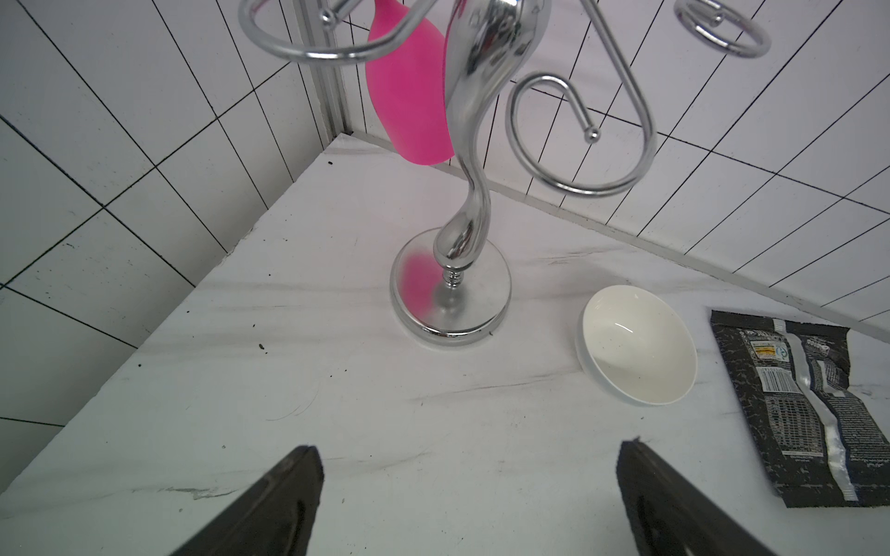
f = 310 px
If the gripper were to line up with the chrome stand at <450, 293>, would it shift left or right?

left

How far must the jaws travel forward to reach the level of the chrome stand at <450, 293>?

25.7 cm

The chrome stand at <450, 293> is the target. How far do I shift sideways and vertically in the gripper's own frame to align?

left: 1.2 cm; down: 9.1 cm

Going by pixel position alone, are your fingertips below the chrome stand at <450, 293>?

yes

